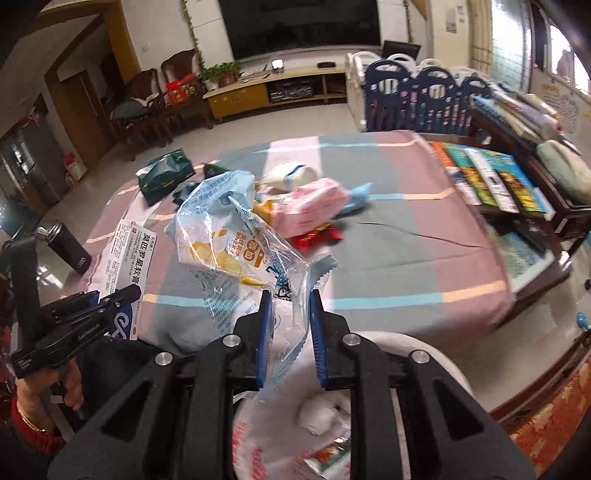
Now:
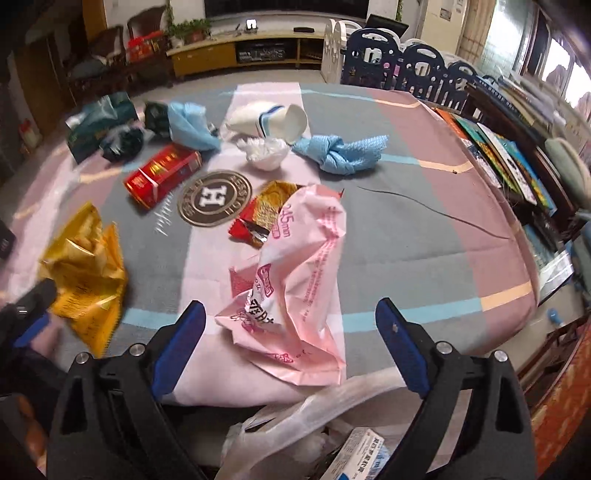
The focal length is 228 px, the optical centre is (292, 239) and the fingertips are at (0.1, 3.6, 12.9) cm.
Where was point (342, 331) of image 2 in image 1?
[333, 308]
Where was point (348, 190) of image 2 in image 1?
[343, 225]
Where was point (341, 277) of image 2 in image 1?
[335, 278]
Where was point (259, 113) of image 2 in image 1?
[286, 173]
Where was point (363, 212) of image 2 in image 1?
[353, 238]
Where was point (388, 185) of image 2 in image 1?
[374, 218]
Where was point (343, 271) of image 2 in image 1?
[336, 275]
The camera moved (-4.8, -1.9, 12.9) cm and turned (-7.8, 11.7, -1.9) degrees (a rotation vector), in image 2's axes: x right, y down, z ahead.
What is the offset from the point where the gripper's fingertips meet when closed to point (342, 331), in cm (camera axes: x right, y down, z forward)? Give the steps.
Same point in image 1: (333, 308)
Lens distortion: small
With the camera's turn undone = (333, 308) rotated by (7.8, -11.7, 1.9) degrees = (284, 275)
Disparity in x = 284 - 342 = -58 px
Pixels from centre = 284 - 292 = -8 px
Depth = (focal length * move right - pixels from centre * move ahead) / disparity = (228 * (-4.8) - (-8) * 12.9) / (-58) = (-1094.4 - (-103.2)) / (-58) = -991.2 / (-58) = 17.1 cm
Right of the camera: about 4.0 cm
Down from the camera: about 7.4 cm
Offset = (right, down, depth) - fingertips = (4.0, 7.4, 17.1) - (0.1, 3.6, 12.9) = (3.9, 3.8, 4.2) cm
Would closing now pinch that exact spot? no
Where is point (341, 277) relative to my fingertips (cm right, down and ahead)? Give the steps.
Same point in image 1: (335, 278)
Lens distortion: small
With the camera's turn undone = (335, 278) rotated by (7.8, -11.7, 1.9) degrees = (287, 247)
Disparity in x = 287 - 341 = -54 px
Pixels from centre = 287 - 292 = -5 px
Depth = (focal length * move right - pixels from centre * move ahead) / disparity = (228 * (-4.8) - (-5) * 12.9) / (-54) = (-1094.4 - (-64.5)) / (-54) = -1029.9 / (-54) = 19.1 cm
Right of the camera: about 4.2 cm
Down from the camera: about 3.3 cm
Offset = (right, down, depth) - fingertips = (4.2, 3.3, 19.1) - (0.1, 3.6, 12.9) = (4.1, -0.3, 6.2) cm
Would closing now pinch that exact spot? no
